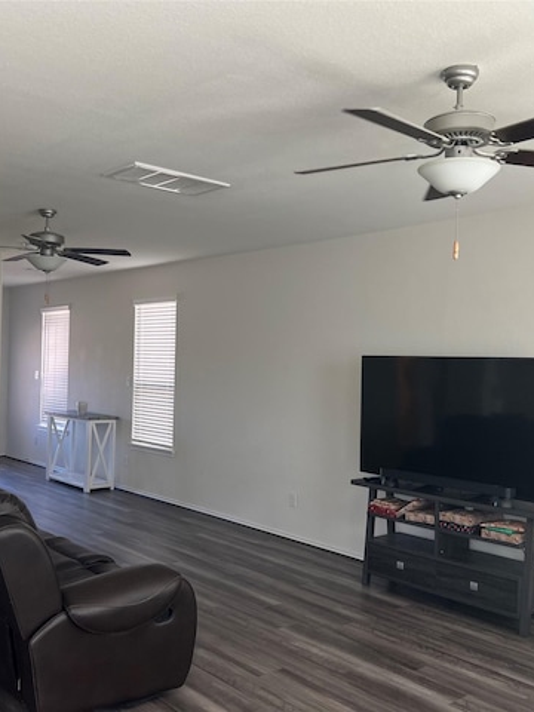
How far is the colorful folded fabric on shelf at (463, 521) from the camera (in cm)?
446.1
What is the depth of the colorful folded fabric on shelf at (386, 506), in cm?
487.9
